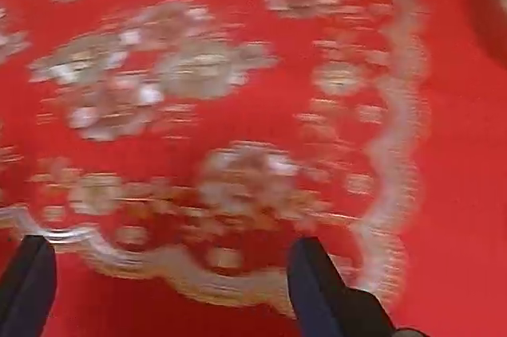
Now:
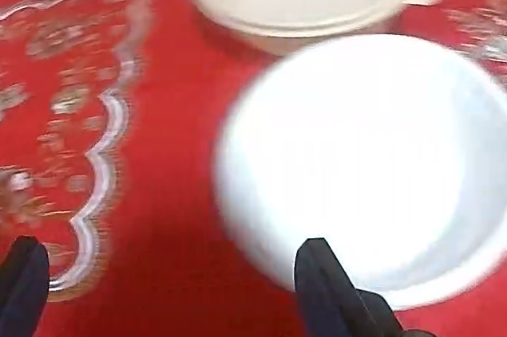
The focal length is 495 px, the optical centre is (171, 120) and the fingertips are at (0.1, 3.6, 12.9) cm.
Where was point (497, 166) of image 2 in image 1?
out of view
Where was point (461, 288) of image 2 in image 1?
out of view
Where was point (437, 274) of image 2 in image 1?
out of view
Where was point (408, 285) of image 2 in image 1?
out of view
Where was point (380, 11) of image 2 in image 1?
out of view
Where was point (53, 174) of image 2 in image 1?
[326, 166]
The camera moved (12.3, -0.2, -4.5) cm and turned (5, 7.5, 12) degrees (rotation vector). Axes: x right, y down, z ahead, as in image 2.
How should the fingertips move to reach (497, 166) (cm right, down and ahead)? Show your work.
In image 1: out of view, so can't triangulate
Estimated depth ≈ 16.9 cm
Right of the camera ≈ 13.3 cm
Down from the camera ≈ 1.9 cm
Offset = (right, down, depth) - fingertips = (13.3, 1.9, 16.9) - (0.1, 3.6, 12.9) = (13.2, -1.7, 4.0) cm
Between the fingers? no
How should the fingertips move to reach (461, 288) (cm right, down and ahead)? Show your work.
In image 1: out of view, so can't triangulate
Estimated depth ≈ 13.8 cm
Right of the camera ≈ 9.7 cm
Down from the camera ≈ 5.6 cm
Offset = (right, down, depth) - fingertips = (9.7, 5.6, 13.8) - (0.1, 3.6, 12.9) = (9.6, 2.0, 0.9) cm
Between the fingers? no
